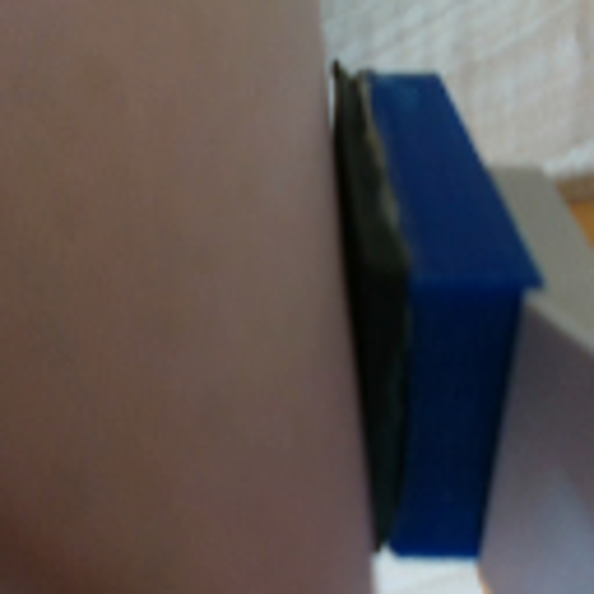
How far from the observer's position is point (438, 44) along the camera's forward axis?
0.44 m

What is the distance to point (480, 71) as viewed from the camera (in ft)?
1.46

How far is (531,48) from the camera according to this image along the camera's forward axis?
431mm

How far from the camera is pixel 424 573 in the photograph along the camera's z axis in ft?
0.69

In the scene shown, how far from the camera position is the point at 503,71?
0.44 meters

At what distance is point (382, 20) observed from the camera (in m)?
0.44

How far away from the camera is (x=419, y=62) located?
44.8cm
